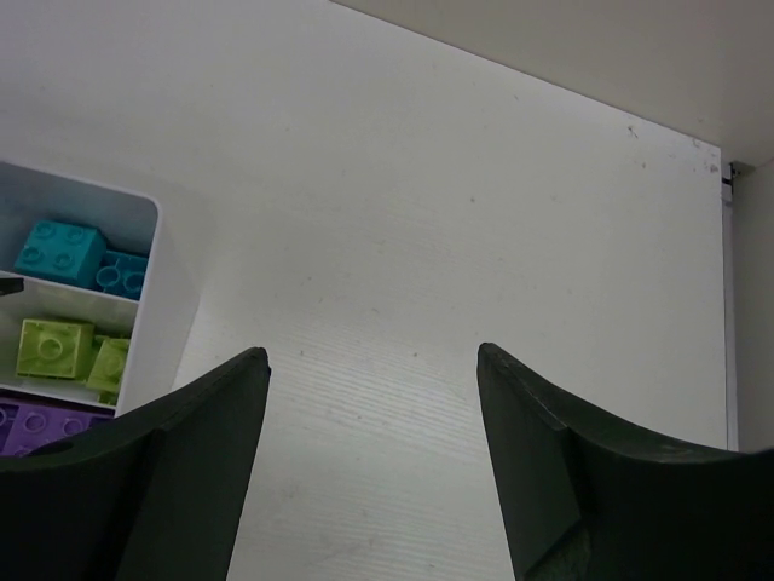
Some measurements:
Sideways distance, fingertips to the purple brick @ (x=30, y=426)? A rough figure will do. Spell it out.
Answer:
left: seventeen centimetres
